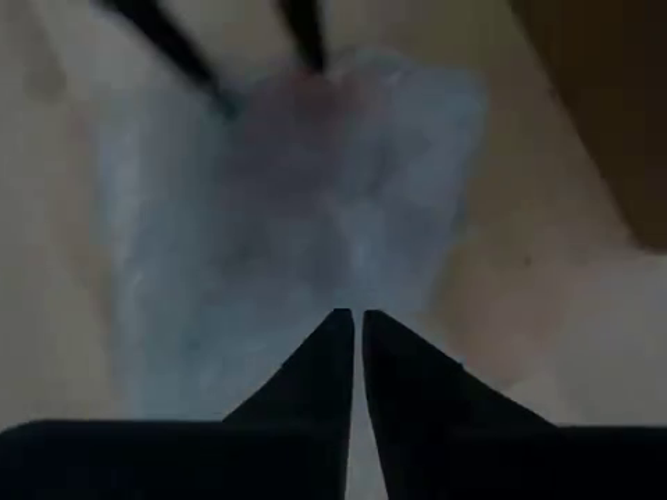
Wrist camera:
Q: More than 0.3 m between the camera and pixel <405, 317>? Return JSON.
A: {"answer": false}
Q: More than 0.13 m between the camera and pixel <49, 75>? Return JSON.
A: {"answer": true}
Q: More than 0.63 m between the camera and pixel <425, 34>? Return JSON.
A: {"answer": false}
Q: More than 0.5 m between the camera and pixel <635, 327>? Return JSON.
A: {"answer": false}
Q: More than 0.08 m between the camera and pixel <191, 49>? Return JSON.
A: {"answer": true}
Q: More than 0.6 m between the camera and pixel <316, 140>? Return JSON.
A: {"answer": false}
